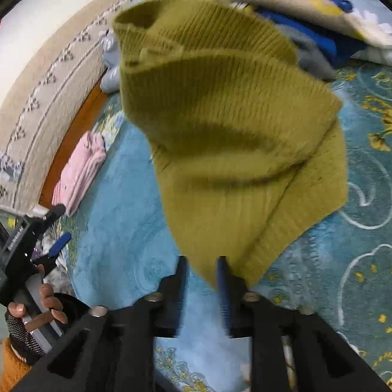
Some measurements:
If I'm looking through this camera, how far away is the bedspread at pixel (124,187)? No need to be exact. 43 centimeters
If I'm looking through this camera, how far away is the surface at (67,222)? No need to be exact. 66 centimeters
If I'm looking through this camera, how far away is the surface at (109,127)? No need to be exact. 67 centimeters
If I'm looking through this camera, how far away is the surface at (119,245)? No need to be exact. 37 centimeters
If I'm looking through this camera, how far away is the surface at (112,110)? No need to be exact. 73 centimeters
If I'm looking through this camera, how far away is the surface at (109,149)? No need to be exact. 58 centimeters
